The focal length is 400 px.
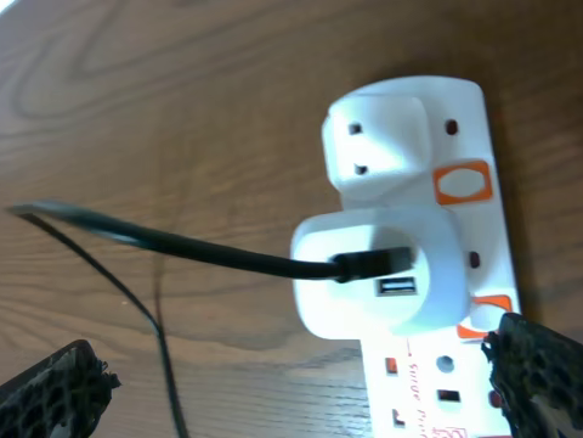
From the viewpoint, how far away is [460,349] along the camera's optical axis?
0.522ft

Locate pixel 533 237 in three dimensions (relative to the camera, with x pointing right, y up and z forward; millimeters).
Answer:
(103, -8, 169)

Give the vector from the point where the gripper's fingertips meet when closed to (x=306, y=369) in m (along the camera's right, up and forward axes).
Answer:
(0.011, -0.051, 0.129)

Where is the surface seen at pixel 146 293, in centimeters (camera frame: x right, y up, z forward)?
(-10.8, -5.6, 29.1)

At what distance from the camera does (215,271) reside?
10.11 inches

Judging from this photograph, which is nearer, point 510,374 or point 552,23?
point 510,374

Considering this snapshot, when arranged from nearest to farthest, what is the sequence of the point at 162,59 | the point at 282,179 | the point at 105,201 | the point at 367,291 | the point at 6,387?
the point at 6,387 → the point at 367,291 → the point at 282,179 → the point at 162,59 → the point at 105,201

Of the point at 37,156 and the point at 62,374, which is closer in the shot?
the point at 62,374

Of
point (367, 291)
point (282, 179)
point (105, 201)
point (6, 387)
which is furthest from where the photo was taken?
point (105, 201)

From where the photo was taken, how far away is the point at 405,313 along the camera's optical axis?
0.138 meters

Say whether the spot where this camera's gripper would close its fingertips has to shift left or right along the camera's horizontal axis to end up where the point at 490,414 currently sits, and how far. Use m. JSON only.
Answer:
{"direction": "right", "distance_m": 0.046}

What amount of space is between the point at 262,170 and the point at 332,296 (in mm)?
108

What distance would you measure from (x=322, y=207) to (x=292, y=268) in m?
0.124

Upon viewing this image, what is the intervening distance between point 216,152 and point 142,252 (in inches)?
3.91

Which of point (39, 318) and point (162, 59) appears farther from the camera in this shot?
point (39, 318)

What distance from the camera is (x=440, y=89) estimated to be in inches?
6.39

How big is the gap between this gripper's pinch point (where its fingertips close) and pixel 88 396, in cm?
4.6

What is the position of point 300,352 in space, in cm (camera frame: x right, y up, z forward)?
(0.5, -7.6, 22.6)

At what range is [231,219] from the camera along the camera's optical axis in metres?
0.250

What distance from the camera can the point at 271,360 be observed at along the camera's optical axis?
236mm

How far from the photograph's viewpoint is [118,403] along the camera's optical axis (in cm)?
30.7

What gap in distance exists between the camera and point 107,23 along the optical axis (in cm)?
31.5

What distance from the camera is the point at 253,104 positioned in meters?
0.242

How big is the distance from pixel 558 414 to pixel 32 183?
43.2 centimetres

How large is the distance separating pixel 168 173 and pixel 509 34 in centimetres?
21.7

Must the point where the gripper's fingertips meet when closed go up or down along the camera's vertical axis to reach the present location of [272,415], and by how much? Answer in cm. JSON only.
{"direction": "down", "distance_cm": 8.3}

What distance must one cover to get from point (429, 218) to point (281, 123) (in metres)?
0.121
